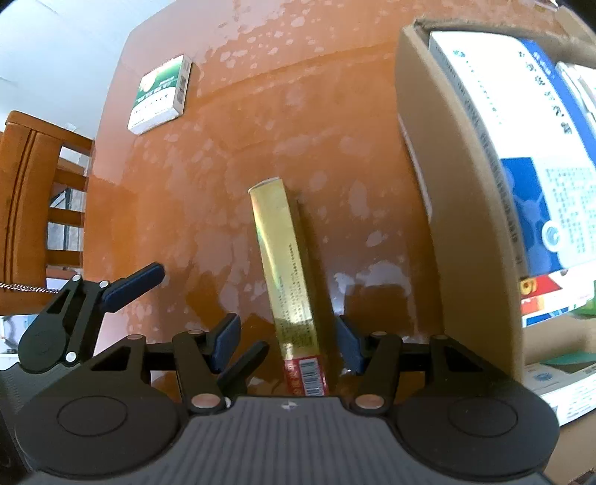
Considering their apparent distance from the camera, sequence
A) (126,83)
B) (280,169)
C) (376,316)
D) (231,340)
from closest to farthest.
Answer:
(231,340) < (376,316) < (280,169) < (126,83)

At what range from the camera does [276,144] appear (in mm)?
196

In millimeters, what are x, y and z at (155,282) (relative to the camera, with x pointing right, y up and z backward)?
(-93, -20, -175)

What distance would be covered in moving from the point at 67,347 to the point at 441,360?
0.572ft

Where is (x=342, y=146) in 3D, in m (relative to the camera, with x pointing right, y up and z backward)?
(0.036, 0.074, -0.180)

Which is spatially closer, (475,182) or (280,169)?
(475,182)

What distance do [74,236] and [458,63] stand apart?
173.9 cm

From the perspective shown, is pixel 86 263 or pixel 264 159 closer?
pixel 264 159

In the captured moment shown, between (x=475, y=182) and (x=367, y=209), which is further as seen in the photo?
(x=367, y=209)

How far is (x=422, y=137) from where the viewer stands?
0.110 metres

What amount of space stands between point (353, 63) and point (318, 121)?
2.67 inches

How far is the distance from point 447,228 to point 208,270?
6.20 inches

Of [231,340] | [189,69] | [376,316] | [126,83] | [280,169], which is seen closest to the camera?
[231,340]

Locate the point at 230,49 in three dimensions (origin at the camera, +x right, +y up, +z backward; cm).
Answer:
(-6.5, 22.0, -23.5)

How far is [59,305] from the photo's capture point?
131 millimetres

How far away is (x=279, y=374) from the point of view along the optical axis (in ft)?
0.556

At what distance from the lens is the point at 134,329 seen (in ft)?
0.695

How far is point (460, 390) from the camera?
54 millimetres

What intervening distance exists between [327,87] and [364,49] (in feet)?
0.190

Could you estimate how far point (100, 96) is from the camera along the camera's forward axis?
975 millimetres

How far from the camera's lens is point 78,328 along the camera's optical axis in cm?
12.1

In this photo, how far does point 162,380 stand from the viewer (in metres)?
0.197

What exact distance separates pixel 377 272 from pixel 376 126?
0.102 meters
